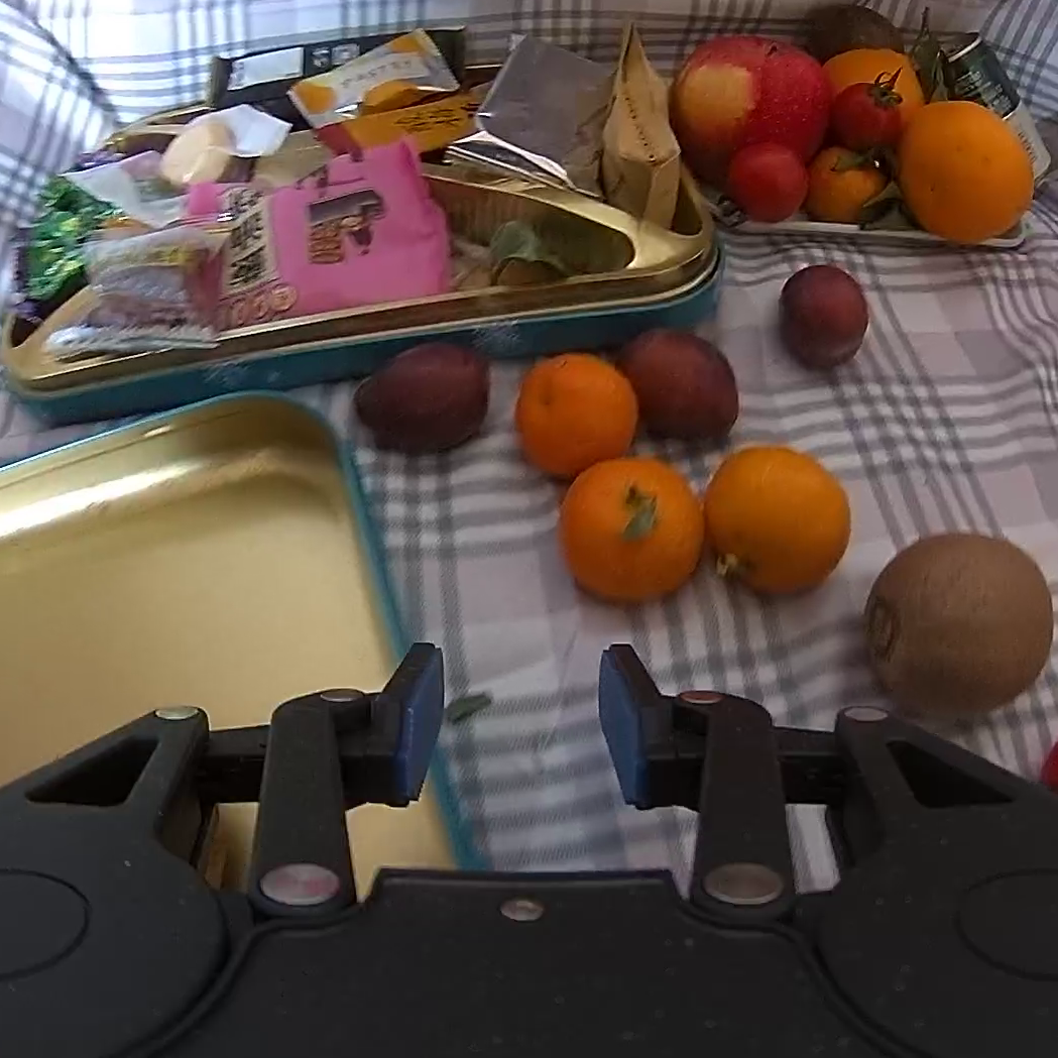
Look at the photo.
Q1. Turning the picture a quarter turn clockwise, is the tangerine located at (627, 518) then below or above the kiwi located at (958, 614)?
A1. above

Q2. Is the left half of the image free of the kiwi?
A2. yes

Q3. Someone ordered these by distance from the lens, farthest first: the kiwi, then the small red tomato located at (868, 118). Is that correct or wrong?
A3. wrong

Q4. Sliding the small red tomato located at (868, 118) straight sideways out of the frame, which way is the shorter trip, left or right?
A4. right

Q5. After rotating the photo 90 degrees clockwise, is the tangerine located at (627, 518) higher or lower than the small red tomato located at (868, 118)?
A5. higher

Q6. If an ultrasonic sensor beside the lens pinged both, which echo would return last: the kiwi or the small red tomato located at (868, 118)?
A6. the small red tomato

